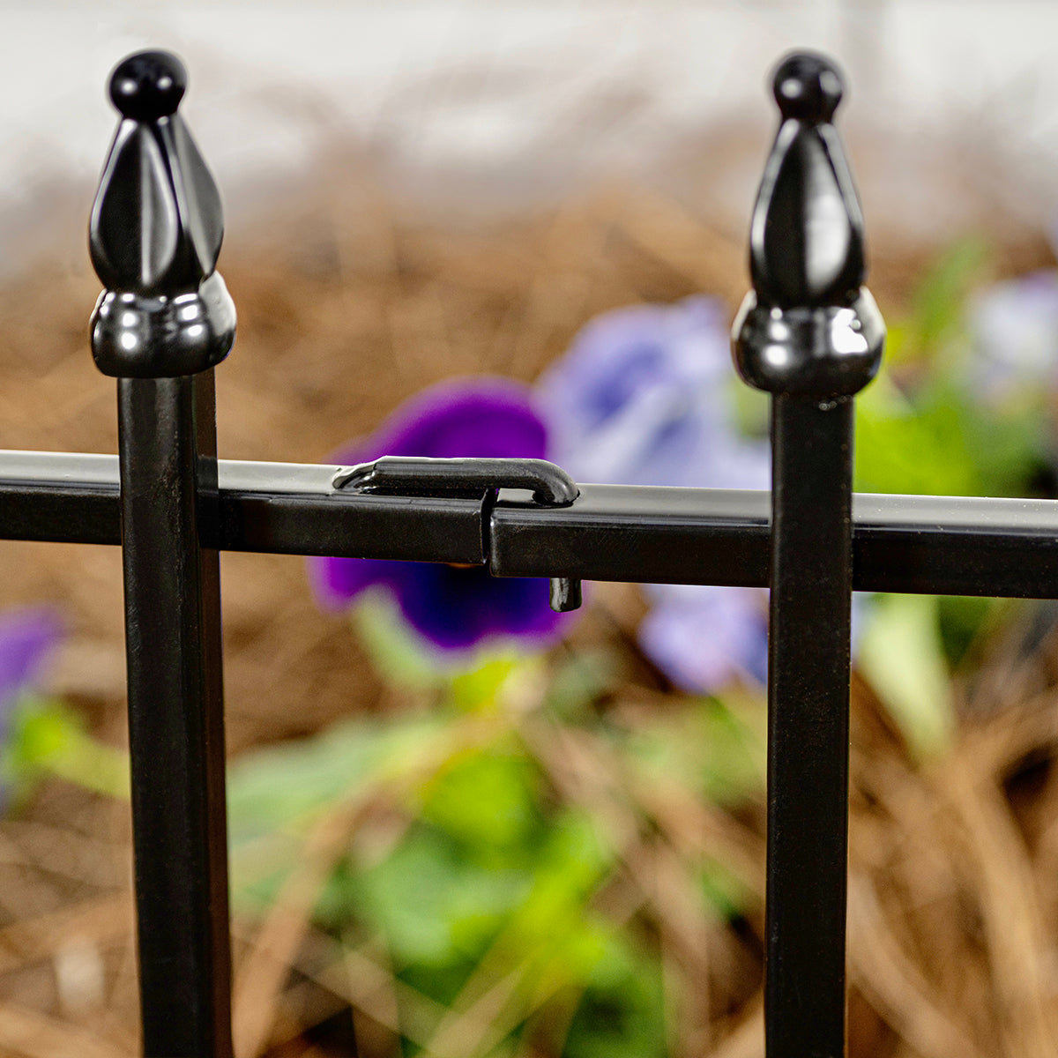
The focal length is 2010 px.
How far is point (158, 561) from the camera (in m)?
0.337
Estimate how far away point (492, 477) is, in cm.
32.7
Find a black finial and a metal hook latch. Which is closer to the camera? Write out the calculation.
Black finial: pixel (808, 252), depth ≈ 29.8 cm
Metal hook latch: pixel (471, 486), depth ≈ 32.8 cm
Comparison: 29.8 < 32.8
Answer: black finial
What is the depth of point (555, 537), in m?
0.326
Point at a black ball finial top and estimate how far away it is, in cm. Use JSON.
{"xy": [148, 85], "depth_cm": 31.3}
